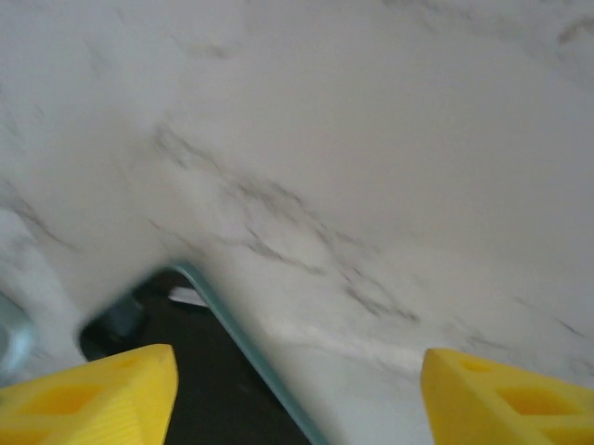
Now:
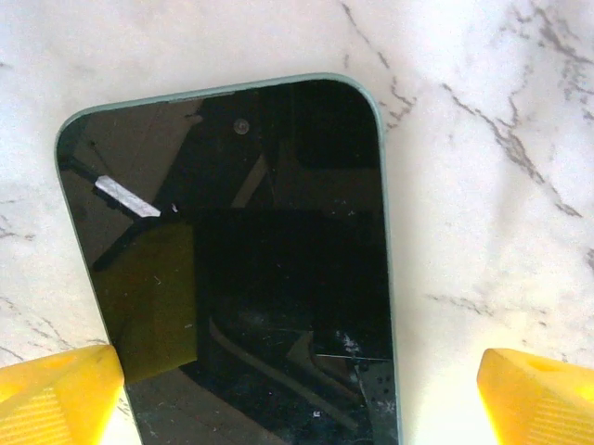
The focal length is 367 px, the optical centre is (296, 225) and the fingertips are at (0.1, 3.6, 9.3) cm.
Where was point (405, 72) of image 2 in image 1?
[193, 240]
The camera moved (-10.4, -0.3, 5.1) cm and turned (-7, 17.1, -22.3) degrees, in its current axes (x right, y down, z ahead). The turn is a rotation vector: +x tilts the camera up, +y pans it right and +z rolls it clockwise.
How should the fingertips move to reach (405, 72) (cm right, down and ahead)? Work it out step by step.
Match in image 1: (193, 240)
Lens distortion: small
Without the rotation = (193, 240) rotated by (7, -17.1, 22.3) degrees = (73, 125)
Disparity in x = 73 - 405 = -332 px
Pixels from centre = 73 - 296 = -223 px
Depth = (focal length · move right - pixels from centre · move ahead) / disparity = (367 · (-10.4) - (-223) · 5.1) / (-332) = (-3816.8 - (-1137.3)) / (-332) = -2679.5 / (-332) = 8.1 cm
Right of the camera = (x - centre x) · depth / focal length = (405 - 296) · 8.1 / 367 = 2.4 cm
Down from the camera = (y - centre y) · depth / focal length = (72 - 225) · 8.1 / 367 = -3.4 cm
From the fingertips = (right, down, depth) - fingertips = (2.4, -3.4, 8.1) - (0.1, 3.6, 9.3) = (2.3, -7.0, -1.2) cm
Between the fingers? no
